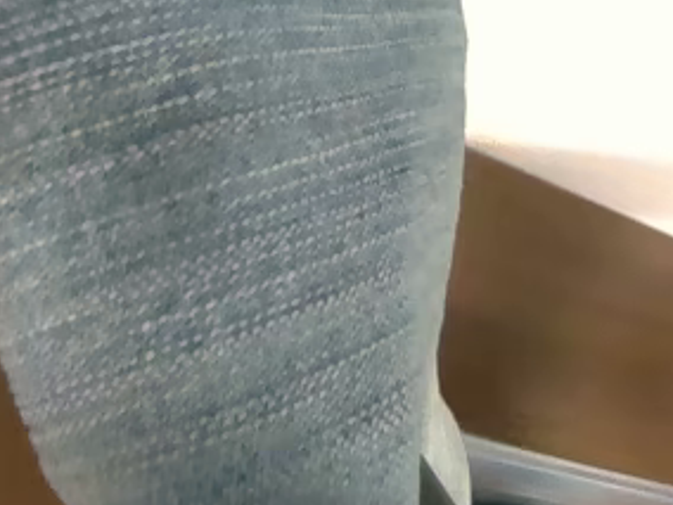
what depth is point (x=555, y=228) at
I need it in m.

Roughly 0.714 m from the viewpoint.

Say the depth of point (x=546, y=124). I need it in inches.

Its depth is about 25.9 in.

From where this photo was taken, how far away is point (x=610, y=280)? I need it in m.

It's roughly 0.738 m from the lens.

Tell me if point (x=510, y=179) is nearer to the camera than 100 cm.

Yes

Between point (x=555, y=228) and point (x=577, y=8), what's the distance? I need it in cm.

24.5 cm

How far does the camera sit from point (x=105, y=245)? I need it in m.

Its depth is about 0.064 m.

